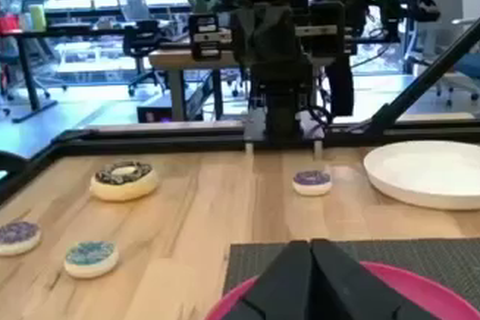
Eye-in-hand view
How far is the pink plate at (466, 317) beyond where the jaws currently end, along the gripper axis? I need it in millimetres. 174 millimetres
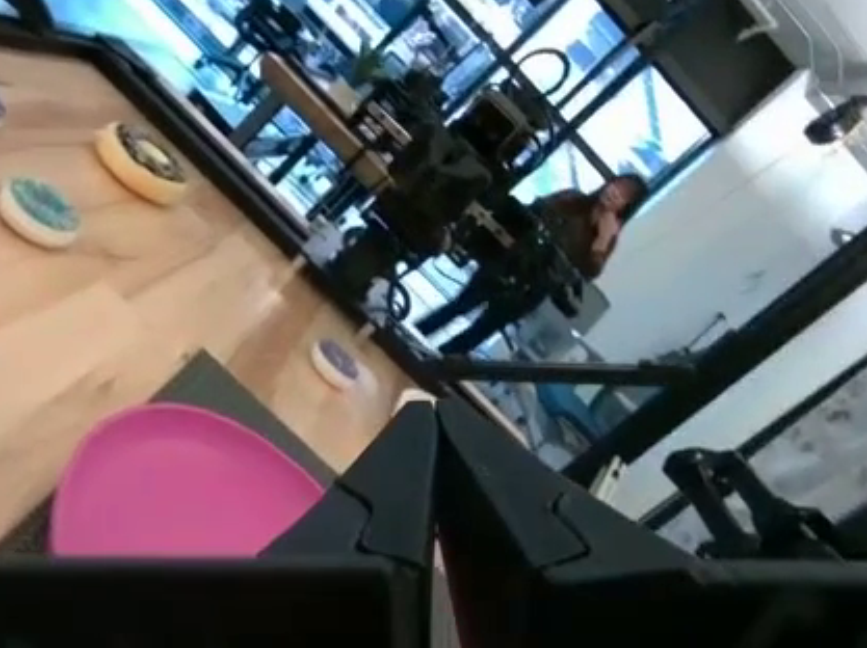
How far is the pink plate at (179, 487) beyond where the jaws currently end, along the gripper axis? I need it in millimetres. 191 millimetres
